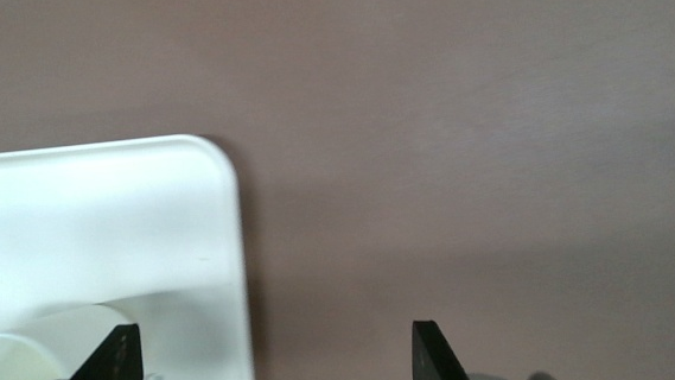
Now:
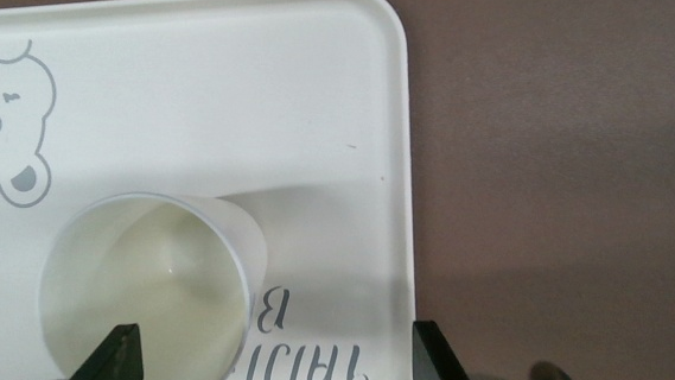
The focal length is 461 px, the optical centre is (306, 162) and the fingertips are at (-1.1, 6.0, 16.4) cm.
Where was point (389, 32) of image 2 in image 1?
[223, 170]
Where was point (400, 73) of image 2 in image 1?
[232, 202]
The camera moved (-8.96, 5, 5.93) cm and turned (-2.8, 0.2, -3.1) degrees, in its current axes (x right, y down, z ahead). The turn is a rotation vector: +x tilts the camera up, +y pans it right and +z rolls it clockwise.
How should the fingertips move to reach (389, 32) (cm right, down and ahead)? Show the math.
In image 1: (223, 170)
Lens distortion: small
With the camera's turn undone = (223, 170) rotated by (2.8, -0.2, 3.1) degrees = (222, 143)
Parallax in x = 222 - 389 = -167 px
Pixels from centre = 222 - 306 = -84 px
Depth = (focal length · move right - pixels from centre · move ahead) / parallax = (461 · (-8.96) - (-84) · 5.93) / (-167) = (-4130.56 - (-498.12)) / (-167) = -3632.44 / (-167) = 21.8 cm
Right of the camera = (x - centre x) · depth / focal length = (389 - 306) · 21.8 / 461 = 3.9 cm
Down from the camera = (y - centre y) · depth / focal length = (32 - 162) · 21.8 / 461 = -6.1 cm
From the fingertips = (right, down, depth) - fingertips = (3.9, -6.1, 21.8) - (-1.1, 6.0, 16.4) = (5.0, -12.1, 5.4) cm
Between the fingers? no
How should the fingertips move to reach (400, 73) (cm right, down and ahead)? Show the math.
In image 1: (232, 202)
Lens distortion: small
With the camera's turn undone = (232, 202) rotated by (2.8, -0.2, 3.1) degrees = (229, 175)
Parallax in x = 229 - 400 = -171 px
Pixels from centre = 229 - 306 = -77 px
Depth = (focal length · move right - pixels from centre · move ahead) / parallax = (461 · (-8.96) - (-77) · 5.93) / (-171) = (-4130.56 - (-456.61)) / (-171) = -3673.95 / (-171) = 21.5 cm
Right of the camera = (x - centre x) · depth / focal length = (400 - 306) · 21.5 / 461 = 4.4 cm
Down from the camera = (y - centre y) · depth / focal length = (73 - 162) · 21.5 / 461 = -4.2 cm
From the fingertips = (right, down, depth) - fingertips = (4.4, -4.2, 21.5) - (-1.1, 6.0, 16.4) = (5.5, -10.2, 5.1) cm
Between the fingers? no
